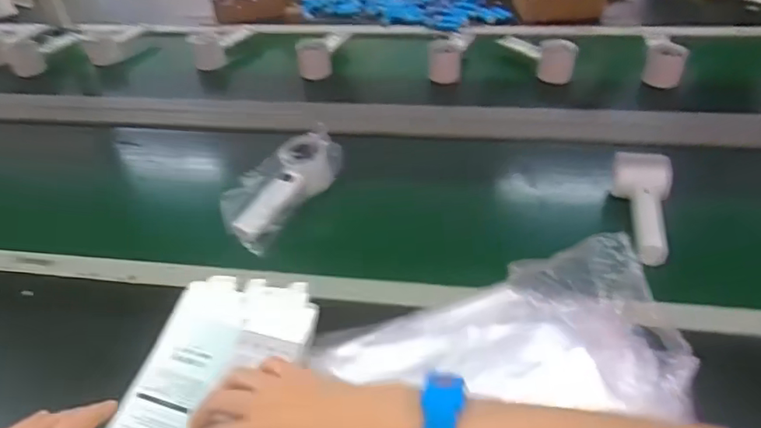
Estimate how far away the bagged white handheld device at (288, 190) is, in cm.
70.5
